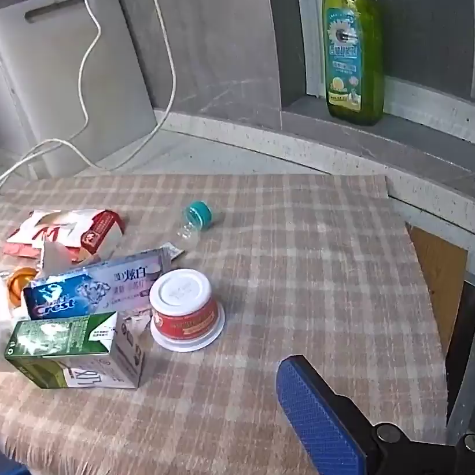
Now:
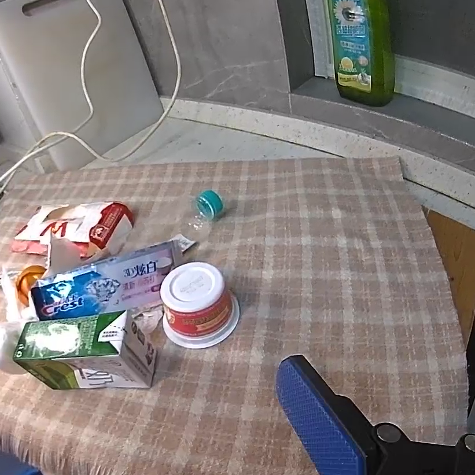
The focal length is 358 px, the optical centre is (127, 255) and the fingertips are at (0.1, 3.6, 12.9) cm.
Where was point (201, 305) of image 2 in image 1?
[189, 309]
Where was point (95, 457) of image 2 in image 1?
[82, 454]
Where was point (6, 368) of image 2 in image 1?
out of view
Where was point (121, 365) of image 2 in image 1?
[110, 365]
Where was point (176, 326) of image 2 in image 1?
[164, 329]
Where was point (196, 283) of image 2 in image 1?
[184, 288]
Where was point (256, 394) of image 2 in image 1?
[240, 397]
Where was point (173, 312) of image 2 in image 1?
[162, 316]
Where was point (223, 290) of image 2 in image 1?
[210, 296]
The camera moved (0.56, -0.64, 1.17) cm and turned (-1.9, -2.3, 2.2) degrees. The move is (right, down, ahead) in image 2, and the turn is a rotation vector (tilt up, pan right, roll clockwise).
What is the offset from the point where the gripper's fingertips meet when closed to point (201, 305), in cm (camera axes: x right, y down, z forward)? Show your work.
Same point in image 1: (189, 309)
Lens distortion: small
Corrected for the turn = (189, 309) rotated by (1.9, 2.3, -2.2) degrees = (205, 295)
Disparity in y = 295 − 305 = -10 px
Pixels from centre = 295 − 255 = 40 px
Depth = (focal length × move down − pixels from centre × move ahead) / disparity = (358 × (-0.64) − 40 × 1.17) / (-10) = (-229.12 − 46.8) / (-10) = -275.92 / (-10) = 27.6 cm
Right of the camera ≈ 5.8 cm
Down from the camera ≈ 4.0 cm
From the fingertips = (right, down, depth) − fingertips = (5.8, 4.0, 27.6) − (0.1, 3.6, 12.9) = (5.7, 0.4, 14.7) cm
Would closing now pinch that exact spot? no
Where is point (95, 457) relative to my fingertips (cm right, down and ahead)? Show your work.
Same point in image 1: (82, 454)
Lens distortion: noticeable, but triangulation still works here
Corrected for the turn = (82, 454) rotated by (1.9, 2.3, -2.2) degrees = (104, 439)
Disparity in y = 439 − 457 = -18 px
Pixels from centre = 439 − 255 = 184 px
Depth = (focal length × move down − pixels from centre × move ahead) / disparity = (358 × (-0.64) − 184 × 1.17) / (-18) = (-229.12 − 215.28) / (-18) = -444.4 / (-18) = 24.7 cm
Right of the camera ≈ -2.6 cm
Down from the camera ≈ 15.8 cm
From the fingertips = (right, down, depth) − fingertips = (-2.6, 15.8, 24.7) − (0.1, 3.6, 12.9) = (-2.7, 12.2, 11.8) cm
Would closing now pinch that exact spot? no
